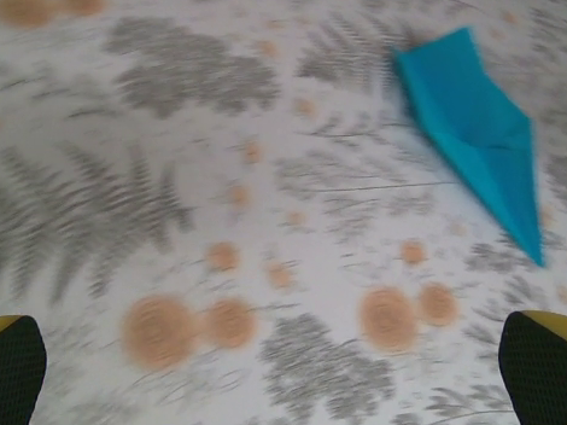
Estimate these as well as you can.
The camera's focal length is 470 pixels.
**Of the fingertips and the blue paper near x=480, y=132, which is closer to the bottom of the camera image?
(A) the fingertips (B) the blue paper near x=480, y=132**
A

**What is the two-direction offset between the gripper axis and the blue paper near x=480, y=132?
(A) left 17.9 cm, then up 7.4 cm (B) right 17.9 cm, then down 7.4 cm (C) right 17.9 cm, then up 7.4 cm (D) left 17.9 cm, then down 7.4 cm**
B

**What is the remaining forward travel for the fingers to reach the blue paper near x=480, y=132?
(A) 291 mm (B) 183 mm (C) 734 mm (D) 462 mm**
A

